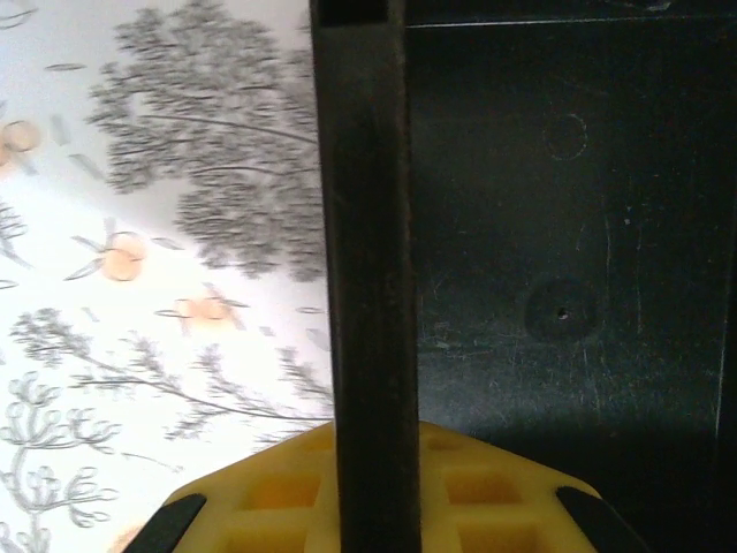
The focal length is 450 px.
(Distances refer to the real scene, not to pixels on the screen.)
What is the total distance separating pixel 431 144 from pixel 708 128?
0.246 ft

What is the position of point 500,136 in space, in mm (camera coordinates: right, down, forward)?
(34, -37, 119)

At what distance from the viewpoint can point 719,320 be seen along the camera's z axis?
127 mm

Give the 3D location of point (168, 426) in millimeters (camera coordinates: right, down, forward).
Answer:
(-64, 47, 140)

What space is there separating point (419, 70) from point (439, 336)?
72mm

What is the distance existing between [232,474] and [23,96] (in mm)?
124

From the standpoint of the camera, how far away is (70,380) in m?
0.137

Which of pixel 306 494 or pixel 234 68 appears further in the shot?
pixel 234 68

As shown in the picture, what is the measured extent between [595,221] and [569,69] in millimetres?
41

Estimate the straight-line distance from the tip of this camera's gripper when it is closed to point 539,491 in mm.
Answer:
38

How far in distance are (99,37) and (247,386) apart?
4.22 inches

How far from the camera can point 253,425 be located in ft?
0.458

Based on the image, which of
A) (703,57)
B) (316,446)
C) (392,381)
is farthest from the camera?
(703,57)

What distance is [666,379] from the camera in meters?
0.129

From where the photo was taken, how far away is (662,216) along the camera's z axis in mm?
123

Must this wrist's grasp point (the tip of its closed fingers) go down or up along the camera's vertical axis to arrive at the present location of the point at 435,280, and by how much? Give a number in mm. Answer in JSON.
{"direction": "up", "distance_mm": 33}

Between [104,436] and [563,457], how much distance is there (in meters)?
0.142

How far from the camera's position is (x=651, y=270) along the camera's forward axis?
4.92 inches

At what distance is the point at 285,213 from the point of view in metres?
0.130

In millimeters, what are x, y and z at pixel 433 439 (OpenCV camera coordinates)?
(11, 29, 81)

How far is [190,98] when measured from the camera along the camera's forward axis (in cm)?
12.5

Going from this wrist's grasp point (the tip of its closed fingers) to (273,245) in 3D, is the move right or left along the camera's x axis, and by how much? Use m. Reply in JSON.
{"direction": "left", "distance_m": 0.031}

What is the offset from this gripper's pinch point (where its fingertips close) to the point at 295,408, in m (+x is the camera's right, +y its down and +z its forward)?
(-0.026, 0.006, 0.045)

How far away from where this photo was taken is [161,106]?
12.5cm

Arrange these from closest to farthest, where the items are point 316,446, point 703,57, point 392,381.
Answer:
point 392,381 → point 316,446 → point 703,57

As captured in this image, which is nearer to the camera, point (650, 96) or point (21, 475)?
point (650, 96)
